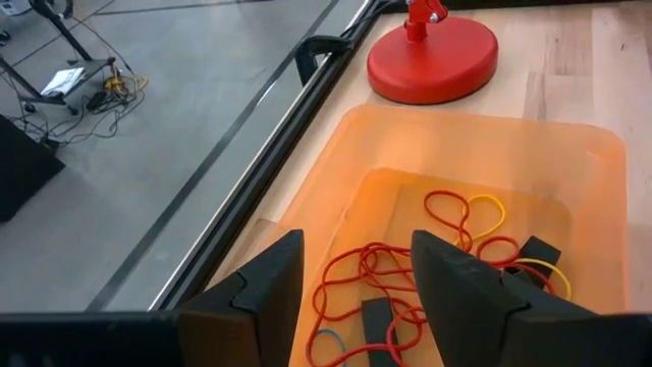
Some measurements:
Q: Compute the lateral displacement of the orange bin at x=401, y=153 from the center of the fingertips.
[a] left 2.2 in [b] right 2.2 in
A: b
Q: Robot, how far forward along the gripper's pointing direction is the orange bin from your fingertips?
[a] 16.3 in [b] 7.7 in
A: b
